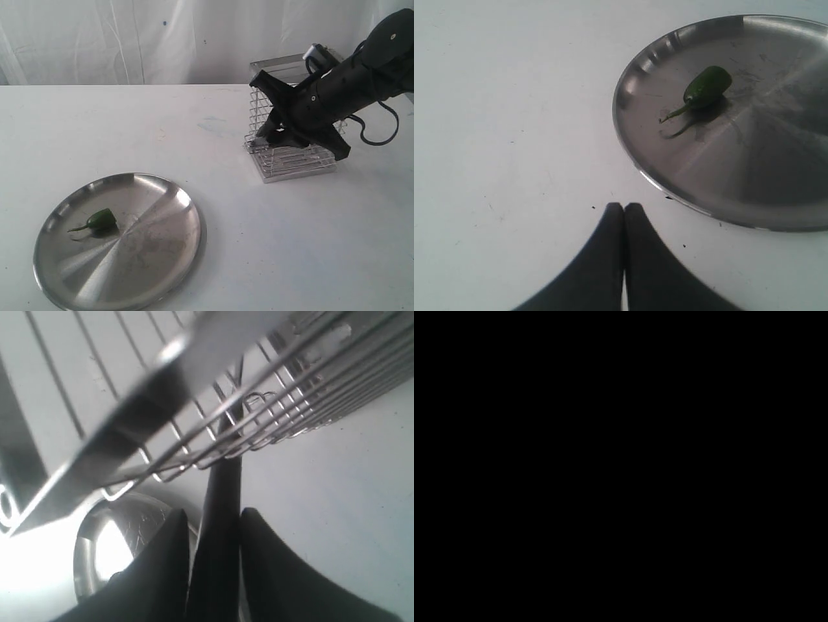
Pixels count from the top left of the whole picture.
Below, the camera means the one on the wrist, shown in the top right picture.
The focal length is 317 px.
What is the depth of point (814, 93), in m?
0.291
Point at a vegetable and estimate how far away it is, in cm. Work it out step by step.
Pixel: (708, 85)
Edge pixels: (686, 88), (705, 108)
Span in the image = √((705 - 686)² + (108 - 88)²) = 28 px
Actual span ≈ 2.5 cm
Distance = focal length × actual span / span in the image = 317 × 2.5 / 28 = 28.3 cm
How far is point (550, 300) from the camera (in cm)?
6.1
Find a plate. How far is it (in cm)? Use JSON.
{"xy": [737, 175], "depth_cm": 24.6}
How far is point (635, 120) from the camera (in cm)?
29.9
